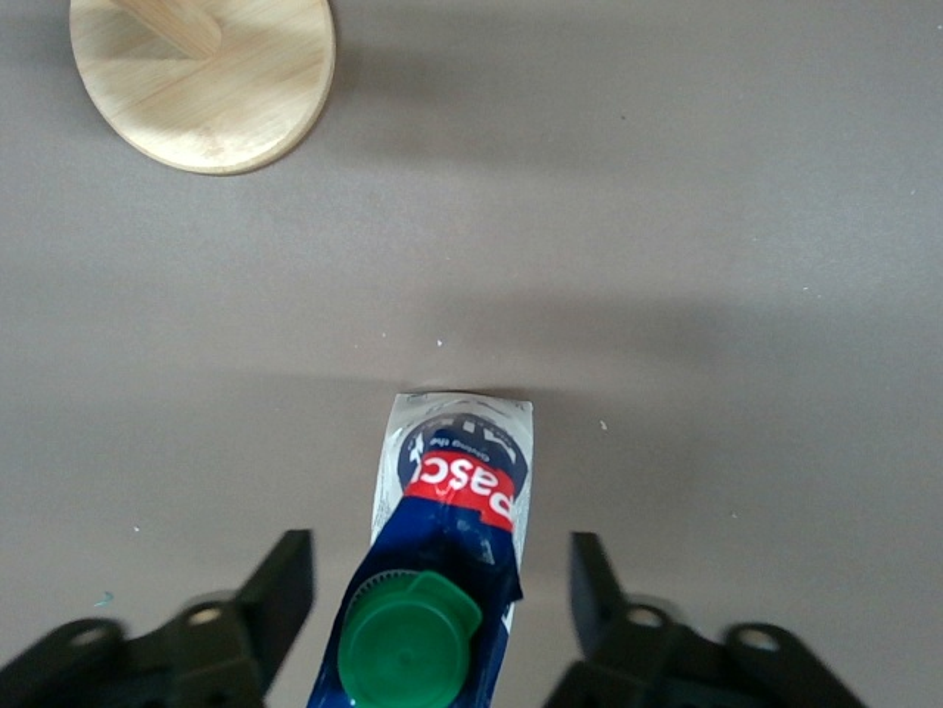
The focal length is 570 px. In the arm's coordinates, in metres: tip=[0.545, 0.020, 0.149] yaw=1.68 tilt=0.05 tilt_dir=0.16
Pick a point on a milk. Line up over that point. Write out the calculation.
Milk: at (450, 533)
Going straight down, the gripper lands at: (440, 576)
Offset right in the image ≈ 0.004 m
Offset up in the image ≈ 0.023 m
Image right, in the arm's axes = (cos(yaw), sin(yaw)) = (cos(1.68), sin(1.68)) = (-0.109, 0.994)
Image up, in the arm's axes = (-sin(yaw), cos(yaw)) = (-0.994, -0.109)
Move = offset right * image right + offset up * image up = 0.004 * (-0.109, 0.994) + 0.023 * (-0.994, -0.109) = (-0.023, 0.001) m
Target = tip + move = (0.545, 0.020) + (-0.023, 0.001) = (0.522, 0.021) m
Distance to move = sqrt((-0.023)^2 + 0.001^2) = 0.023 m
Already lined up (within 0.02 m)? 0.023 >= 0.02, so no
